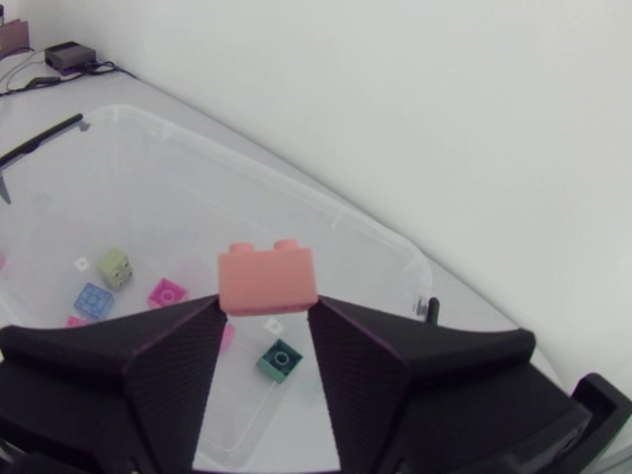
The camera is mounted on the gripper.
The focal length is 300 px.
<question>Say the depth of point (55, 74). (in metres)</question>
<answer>It's 0.522 metres away.</answer>
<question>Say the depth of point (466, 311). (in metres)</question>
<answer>It's 0.425 metres away.</answer>
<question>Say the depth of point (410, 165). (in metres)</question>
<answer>It's 0.430 metres away.</answer>
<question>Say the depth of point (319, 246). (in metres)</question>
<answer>It's 0.204 metres away.</answer>
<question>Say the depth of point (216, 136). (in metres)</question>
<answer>It's 0.514 metres away.</answer>
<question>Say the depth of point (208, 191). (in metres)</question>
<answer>It's 0.208 metres away.</answer>
